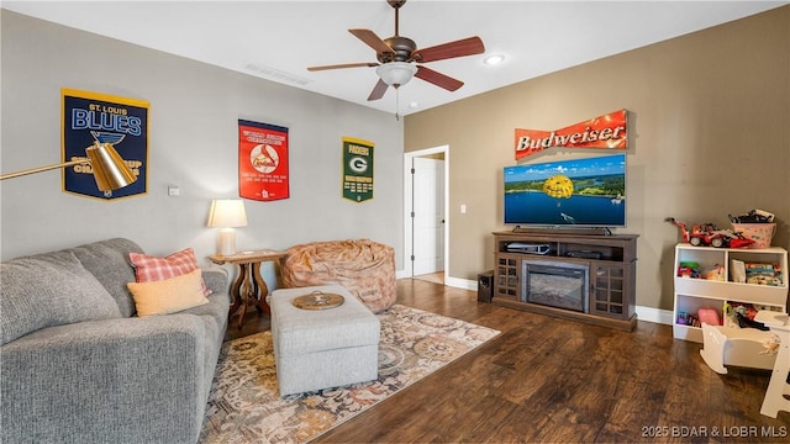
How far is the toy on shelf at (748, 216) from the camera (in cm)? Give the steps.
Endpoints: (728, 216), (775, 216)
True span ≈ 36.8 cm
Span in the image = 775 − 728 = 47 px
Focal length ≈ 340 px
Distance = focal length × true span ÷ span in the image = 340 × 36.8 ÷ 47 = 266.2 cm
